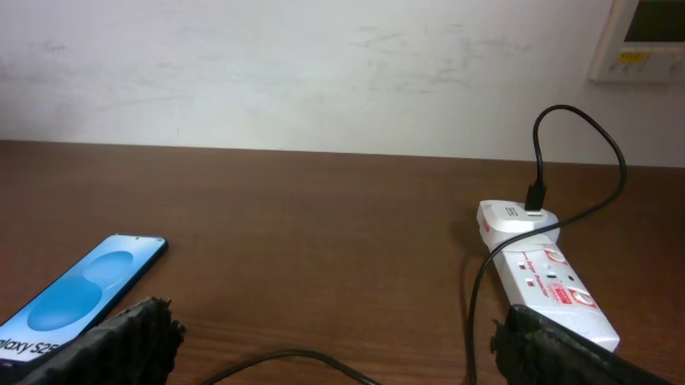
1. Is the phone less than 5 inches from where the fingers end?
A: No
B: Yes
A
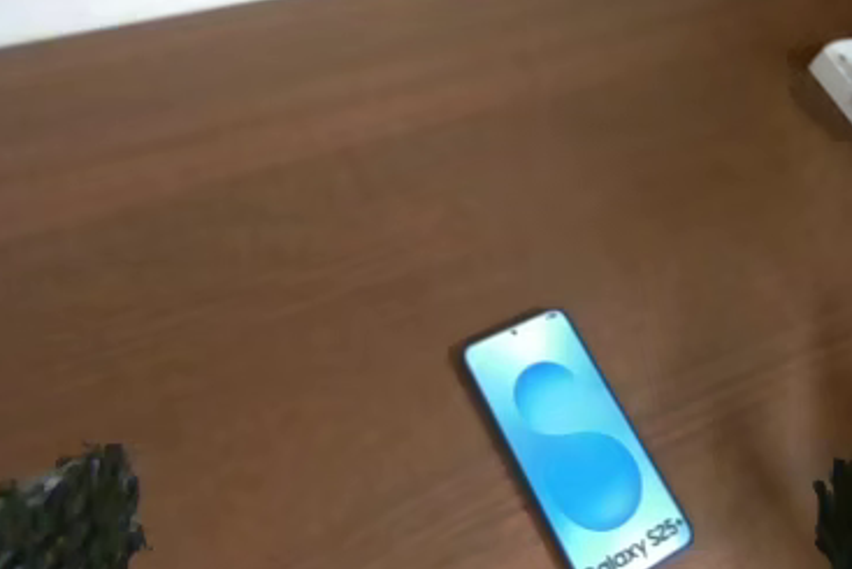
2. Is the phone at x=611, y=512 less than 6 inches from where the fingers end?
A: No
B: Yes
A
